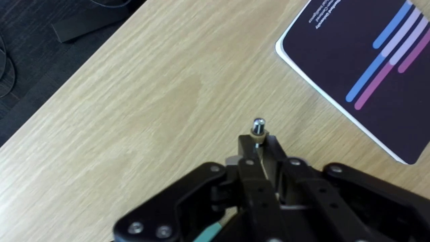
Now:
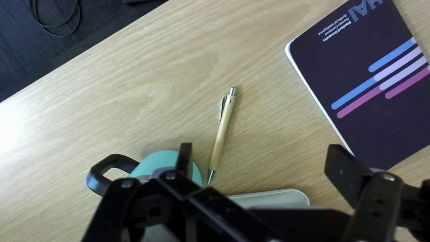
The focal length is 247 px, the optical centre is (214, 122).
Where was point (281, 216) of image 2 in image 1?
on the gripper
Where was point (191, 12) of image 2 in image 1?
[152, 35]
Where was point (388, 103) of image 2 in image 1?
[403, 79]
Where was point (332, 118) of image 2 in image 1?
[350, 111]
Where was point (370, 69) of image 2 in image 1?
[375, 45]
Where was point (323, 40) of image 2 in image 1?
[316, 27]
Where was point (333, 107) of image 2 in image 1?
[348, 99]
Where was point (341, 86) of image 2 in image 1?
[349, 73]
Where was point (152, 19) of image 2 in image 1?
[104, 57]
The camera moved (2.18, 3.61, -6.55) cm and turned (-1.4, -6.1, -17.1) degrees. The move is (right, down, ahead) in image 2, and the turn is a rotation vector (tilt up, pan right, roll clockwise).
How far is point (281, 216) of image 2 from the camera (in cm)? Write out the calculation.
Same point in image 1: it moves with the camera, so can't triangulate
Estimated depth ≈ 9.2 cm
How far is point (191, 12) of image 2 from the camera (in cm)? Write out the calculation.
Same point in image 1: (152, 35)
Lens distortion: small
Without the rotation = (152, 35) rotated by (1.4, 6.1, 17.1) degrees = (207, 19)
Shift in x = 207 − 191 = 16 px
Pixels from centre = 207 − 214 = -7 px
Depth = (focal length × move right − pixels from centre × move ahead) / shift = (247 × 2.18 − (-7) × (-6.55)) / 16 = (538.46 − 45.85) / 16 = 492.61 / 16 = 30.8 cm
